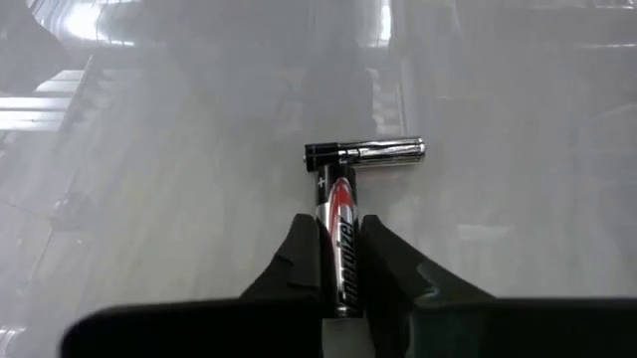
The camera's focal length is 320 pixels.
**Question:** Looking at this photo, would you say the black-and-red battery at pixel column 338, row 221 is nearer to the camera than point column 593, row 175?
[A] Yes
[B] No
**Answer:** A

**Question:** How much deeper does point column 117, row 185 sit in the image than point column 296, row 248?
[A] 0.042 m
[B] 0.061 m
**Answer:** A

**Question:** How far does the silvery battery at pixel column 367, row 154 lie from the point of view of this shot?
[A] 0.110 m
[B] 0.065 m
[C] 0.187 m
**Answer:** A

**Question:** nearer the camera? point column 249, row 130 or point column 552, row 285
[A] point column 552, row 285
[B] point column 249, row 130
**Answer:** A

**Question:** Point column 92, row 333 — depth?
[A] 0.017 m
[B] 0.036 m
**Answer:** B

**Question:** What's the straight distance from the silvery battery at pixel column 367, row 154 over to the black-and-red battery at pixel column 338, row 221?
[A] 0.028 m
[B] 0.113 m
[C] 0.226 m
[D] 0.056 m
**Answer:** A

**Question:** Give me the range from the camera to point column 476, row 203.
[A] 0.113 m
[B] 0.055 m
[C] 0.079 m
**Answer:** A

